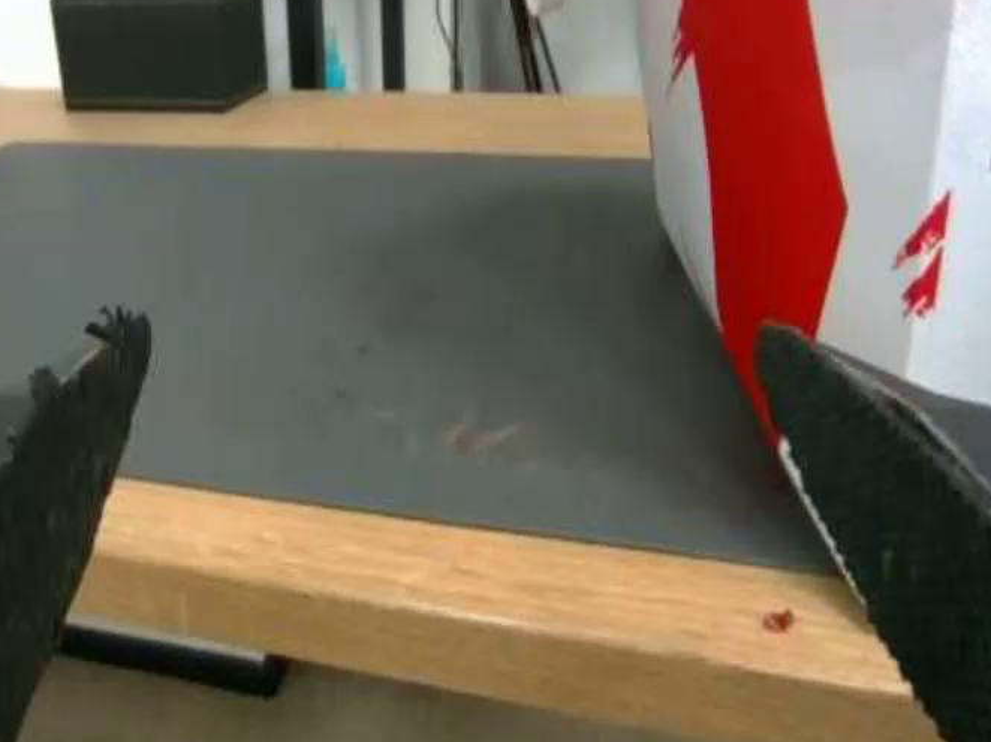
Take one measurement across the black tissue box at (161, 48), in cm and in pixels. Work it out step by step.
True span ≈ 22.6 cm
Edge pixels: (59, 54), (264, 44)
Span in the image = √((264 − 59)² + (54 − 44)²) = 205 px
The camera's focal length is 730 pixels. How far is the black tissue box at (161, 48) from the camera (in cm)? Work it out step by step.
Depth = focal length × true span / span in the image = 730 × 22.6 / 205 = 80.5 cm
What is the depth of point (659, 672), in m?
0.223
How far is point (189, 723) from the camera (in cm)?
121.7
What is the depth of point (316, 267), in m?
0.438
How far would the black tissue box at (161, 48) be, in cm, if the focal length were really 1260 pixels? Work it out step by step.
Depth = focal length × true span / span in the image = 1260 × 22.6 / 205 = 138.9 cm
